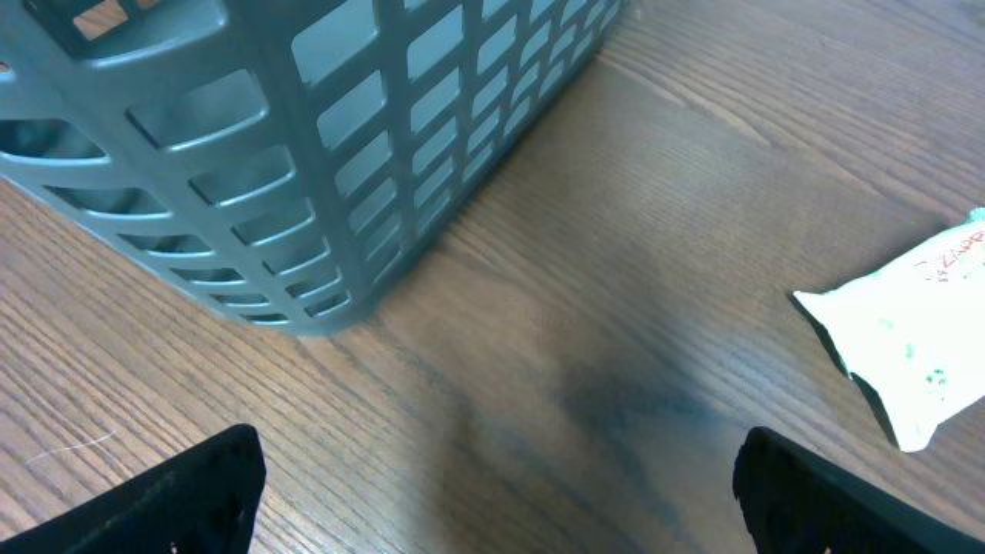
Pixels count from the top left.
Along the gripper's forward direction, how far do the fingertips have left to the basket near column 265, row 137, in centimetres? 4.0 centimetres
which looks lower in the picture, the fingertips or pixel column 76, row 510 pixel column 76, row 510
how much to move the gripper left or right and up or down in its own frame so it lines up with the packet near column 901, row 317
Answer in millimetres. right: 203 millimetres / down: 55 millimetres
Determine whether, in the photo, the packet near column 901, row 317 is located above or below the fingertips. above
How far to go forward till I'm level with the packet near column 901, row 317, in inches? 5.7 inches
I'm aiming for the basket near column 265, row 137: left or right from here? left
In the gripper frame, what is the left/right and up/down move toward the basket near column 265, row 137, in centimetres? left: 4.9 centimetres / up: 5.2 centimetres
